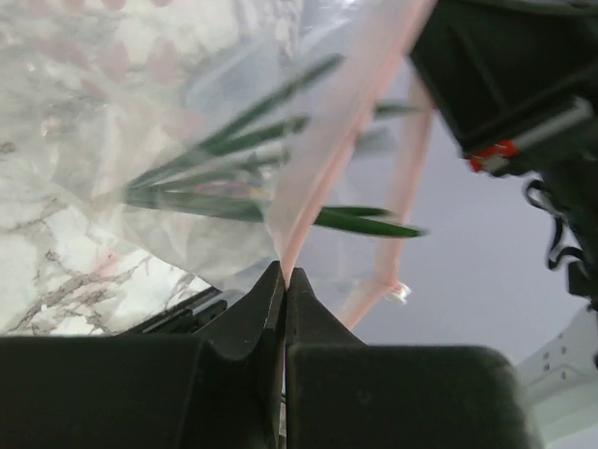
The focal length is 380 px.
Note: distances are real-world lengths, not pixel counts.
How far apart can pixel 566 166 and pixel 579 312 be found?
159 mm

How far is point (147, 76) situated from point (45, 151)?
0.14m

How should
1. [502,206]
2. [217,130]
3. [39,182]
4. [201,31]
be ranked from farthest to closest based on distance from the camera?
[502,206] → [217,130] → [201,31] → [39,182]

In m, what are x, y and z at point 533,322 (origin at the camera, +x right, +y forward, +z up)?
(0.426, 0.674, -0.179)

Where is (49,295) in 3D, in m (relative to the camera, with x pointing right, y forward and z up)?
(-0.241, 0.363, -0.069)

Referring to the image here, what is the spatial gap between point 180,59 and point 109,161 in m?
0.15

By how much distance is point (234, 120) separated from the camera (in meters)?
0.56

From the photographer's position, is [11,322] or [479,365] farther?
[11,322]

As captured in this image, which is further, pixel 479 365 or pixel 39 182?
pixel 39 182

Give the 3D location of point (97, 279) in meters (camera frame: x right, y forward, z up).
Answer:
(-0.220, 0.412, -0.060)

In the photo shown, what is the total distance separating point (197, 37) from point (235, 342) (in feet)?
1.59

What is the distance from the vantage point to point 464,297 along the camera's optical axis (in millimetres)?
707

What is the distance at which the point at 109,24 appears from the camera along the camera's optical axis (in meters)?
0.35

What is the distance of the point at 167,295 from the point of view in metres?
0.53

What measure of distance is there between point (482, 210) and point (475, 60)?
568 mm

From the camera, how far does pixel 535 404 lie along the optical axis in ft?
0.97

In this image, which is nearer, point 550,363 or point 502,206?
point 550,363

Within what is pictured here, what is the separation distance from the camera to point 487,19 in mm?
160

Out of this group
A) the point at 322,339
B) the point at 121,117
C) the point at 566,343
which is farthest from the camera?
the point at 121,117

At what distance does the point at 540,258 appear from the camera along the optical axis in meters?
0.65

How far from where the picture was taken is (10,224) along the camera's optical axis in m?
0.31

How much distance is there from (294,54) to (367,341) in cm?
59.5

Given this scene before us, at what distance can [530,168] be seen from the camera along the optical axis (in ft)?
0.54
